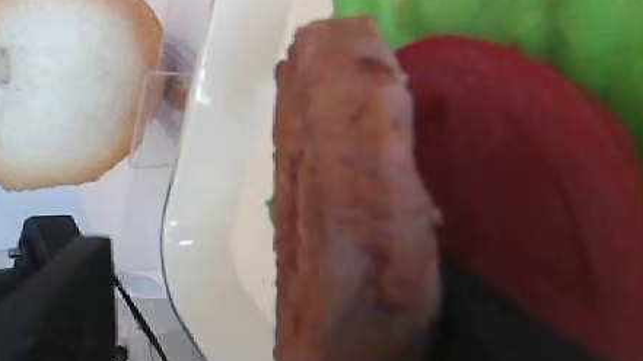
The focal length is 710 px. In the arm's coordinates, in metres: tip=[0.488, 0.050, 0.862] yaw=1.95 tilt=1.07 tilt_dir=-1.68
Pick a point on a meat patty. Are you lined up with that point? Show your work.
Meat patty: at (357, 304)
Where the gripper would land, going straight down: (491, 259)
Offset right in the image ≈ 0.032 m (measured in the arm's xy plane; from this camera angle, the point appears left of the landing spot)
Offset up in the image ≈ 0.001 m
Image right, in the arm's axes = (cos(yaw), sin(yaw)) = (cos(1.95), sin(1.95)) = (-0.370, 0.929)
Image up, in the arm's axes = (-sin(yaw), cos(yaw)) = (-0.929, -0.370)
Move = offset right · image right + offset up · image up = 0.032 · (-0.370, 0.929) + 0.001 · (-0.929, -0.370) = (-0.013, 0.029) m
Goal = tip + move = (0.488, 0.050) + (-0.013, 0.029) = (0.475, 0.079) m
Distance to move = √((-0.013)² + 0.029²) = 0.032 m
Lined up (within 0.02 m)? 0.032 ≥ 0.02, so no
